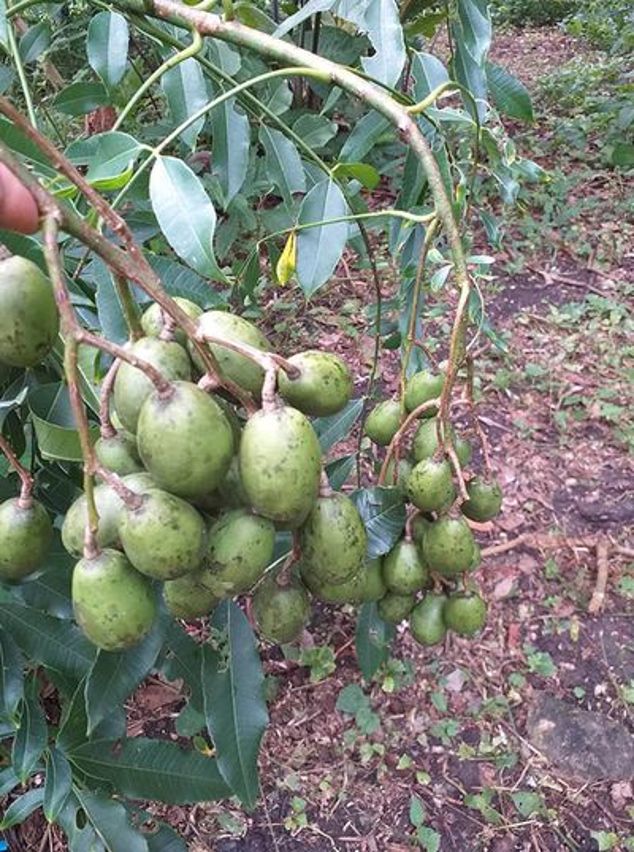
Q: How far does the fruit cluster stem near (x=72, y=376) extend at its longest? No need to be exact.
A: about 18 centimetres
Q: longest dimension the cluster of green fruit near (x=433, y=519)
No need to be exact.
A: about 19 centimetres
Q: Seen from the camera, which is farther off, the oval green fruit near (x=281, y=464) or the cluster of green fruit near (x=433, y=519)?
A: the cluster of green fruit
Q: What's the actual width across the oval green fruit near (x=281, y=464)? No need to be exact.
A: about 4 centimetres
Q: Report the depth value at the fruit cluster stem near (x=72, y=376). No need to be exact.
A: about 63 centimetres
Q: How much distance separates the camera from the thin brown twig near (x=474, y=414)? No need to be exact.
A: about 89 centimetres
